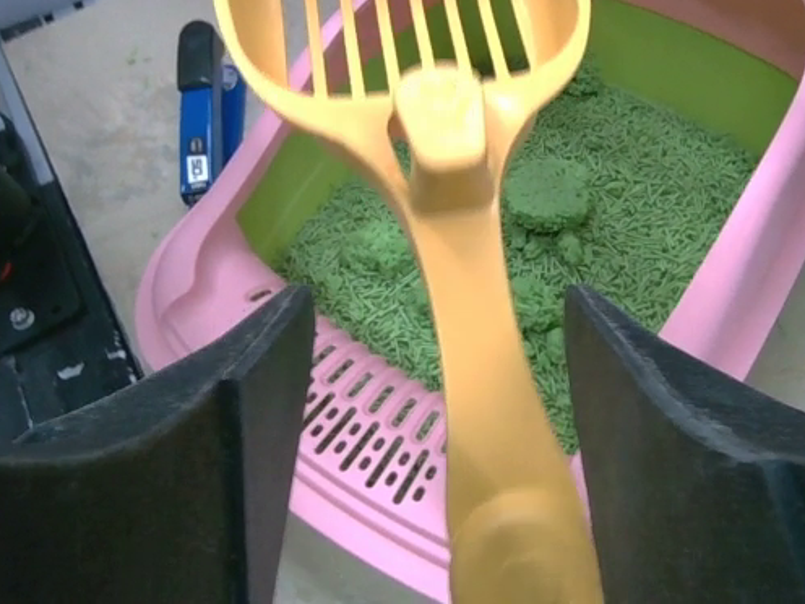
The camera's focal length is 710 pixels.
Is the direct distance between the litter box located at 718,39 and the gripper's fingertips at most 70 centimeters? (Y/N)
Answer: Y
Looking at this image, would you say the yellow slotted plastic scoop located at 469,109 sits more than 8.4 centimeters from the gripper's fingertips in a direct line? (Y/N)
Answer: N
